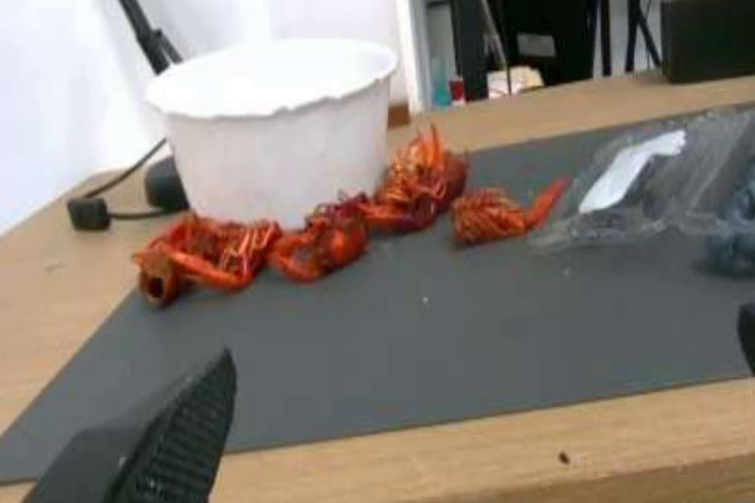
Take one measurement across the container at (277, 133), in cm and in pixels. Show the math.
True size: about 18.2 cm
Endpoints: (167, 133), (384, 133)
Size in the image = 384 - 167 = 217 px
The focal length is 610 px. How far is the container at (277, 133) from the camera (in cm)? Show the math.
Distance from the camera = focal length * true size / size in the image = 610 * 18.2 / 217 = 51.2 cm
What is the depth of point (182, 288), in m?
0.466
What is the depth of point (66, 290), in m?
0.526
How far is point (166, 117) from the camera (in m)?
0.501
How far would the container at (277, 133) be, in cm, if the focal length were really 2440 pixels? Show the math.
Distance from the camera = focal length * true size / size in the image = 2440 * 18.2 / 217 = 204.6 cm
